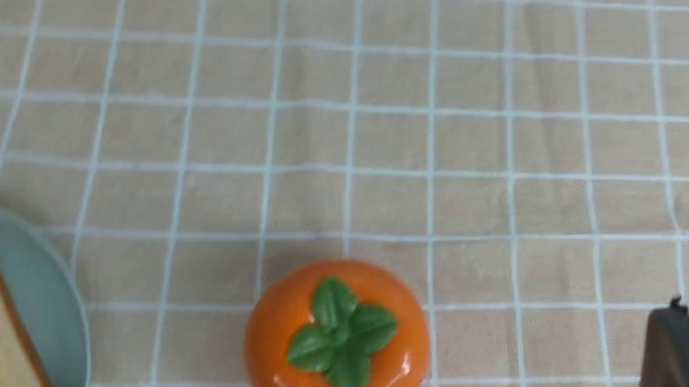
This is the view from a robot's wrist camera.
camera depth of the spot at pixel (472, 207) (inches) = 16.7
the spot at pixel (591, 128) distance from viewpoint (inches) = 17.4
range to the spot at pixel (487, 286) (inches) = 16.0
